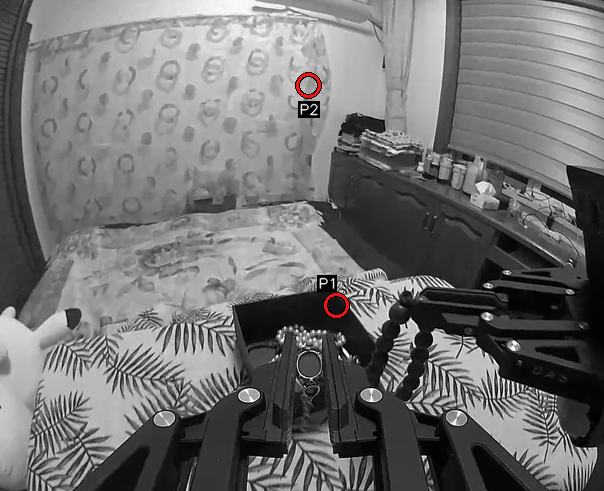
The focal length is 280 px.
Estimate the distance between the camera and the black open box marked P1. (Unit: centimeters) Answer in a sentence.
The camera is separated from the black open box marked P1 by 33.5 centimeters.
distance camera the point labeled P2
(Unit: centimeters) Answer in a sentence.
Measured from the camera, the point labeled P2 is 190.3 centimeters away.
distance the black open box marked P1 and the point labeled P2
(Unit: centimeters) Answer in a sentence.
The point labeled P2 lies at a distance from the black open box marked P1 of about 206.0 centimeters.
